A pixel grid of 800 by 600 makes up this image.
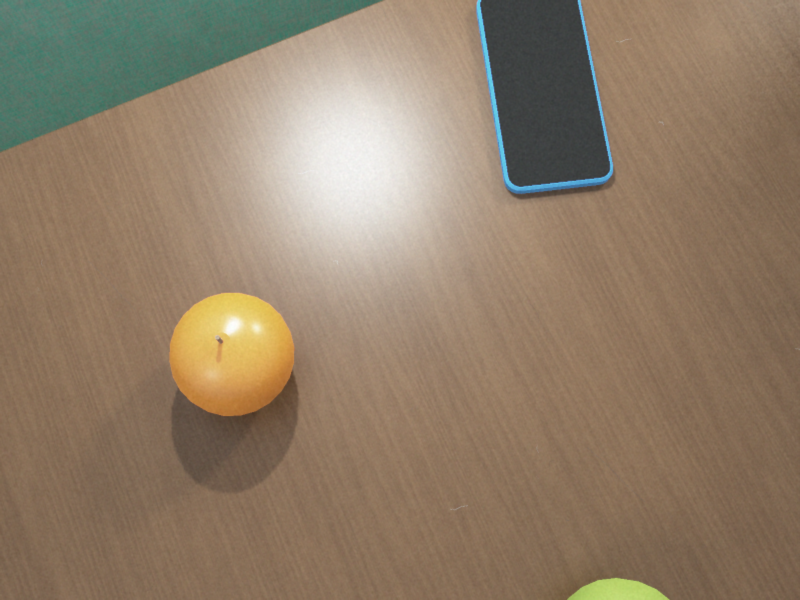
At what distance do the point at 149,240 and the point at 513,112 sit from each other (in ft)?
0.81

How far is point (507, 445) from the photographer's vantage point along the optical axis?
1.719 feet

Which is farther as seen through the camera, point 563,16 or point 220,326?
point 563,16

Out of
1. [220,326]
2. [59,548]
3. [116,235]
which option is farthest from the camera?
[116,235]

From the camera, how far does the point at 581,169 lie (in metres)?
0.56

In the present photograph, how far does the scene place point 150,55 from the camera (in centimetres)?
79.3

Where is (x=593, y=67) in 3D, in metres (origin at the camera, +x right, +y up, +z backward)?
(0.128, 0.153, -0.583)

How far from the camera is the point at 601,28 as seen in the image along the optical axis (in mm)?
598

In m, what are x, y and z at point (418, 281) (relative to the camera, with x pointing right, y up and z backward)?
(0.012, 0.012, -0.551)

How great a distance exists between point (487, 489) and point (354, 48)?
0.993ft

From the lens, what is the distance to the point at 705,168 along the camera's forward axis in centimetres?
57.0

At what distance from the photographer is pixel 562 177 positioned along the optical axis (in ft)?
1.84

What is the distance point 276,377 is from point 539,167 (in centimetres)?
21.5

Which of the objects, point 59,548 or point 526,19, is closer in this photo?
point 59,548

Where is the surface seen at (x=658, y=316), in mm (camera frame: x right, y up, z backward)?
(159, -10, -544)

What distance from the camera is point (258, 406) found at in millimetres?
496

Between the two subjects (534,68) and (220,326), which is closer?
(220,326)

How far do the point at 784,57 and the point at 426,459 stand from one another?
35.9 cm

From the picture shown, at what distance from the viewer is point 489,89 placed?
58.2 centimetres

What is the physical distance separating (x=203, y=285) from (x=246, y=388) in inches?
3.95

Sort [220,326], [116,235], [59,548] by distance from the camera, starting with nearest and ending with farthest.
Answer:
[220,326] < [59,548] < [116,235]

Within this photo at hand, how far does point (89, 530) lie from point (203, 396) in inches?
4.47

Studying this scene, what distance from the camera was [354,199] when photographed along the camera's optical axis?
0.57 m
